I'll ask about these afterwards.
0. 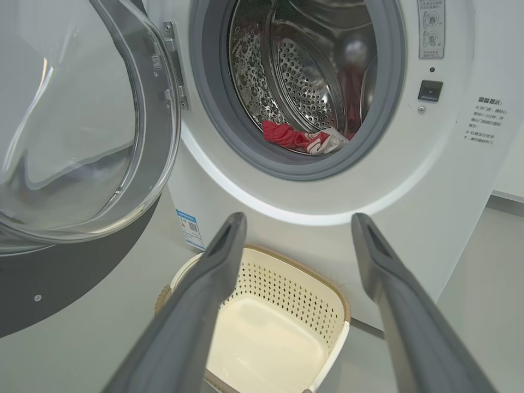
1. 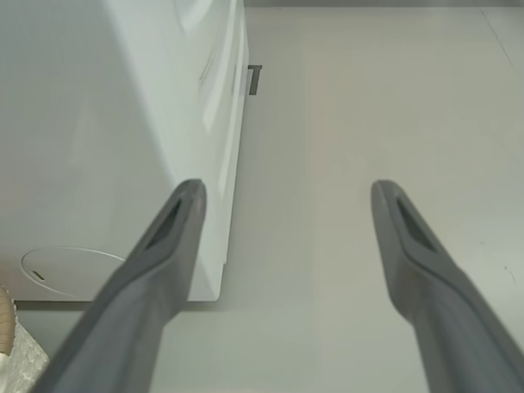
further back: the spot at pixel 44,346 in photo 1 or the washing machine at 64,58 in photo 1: The spot at pixel 44,346 in photo 1
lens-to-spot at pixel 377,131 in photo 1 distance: 60.1 centimeters
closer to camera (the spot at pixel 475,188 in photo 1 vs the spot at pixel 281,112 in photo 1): The spot at pixel 475,188 in photo 1
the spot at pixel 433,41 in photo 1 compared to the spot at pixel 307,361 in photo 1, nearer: The spot at pixel 307,361 in photo 1
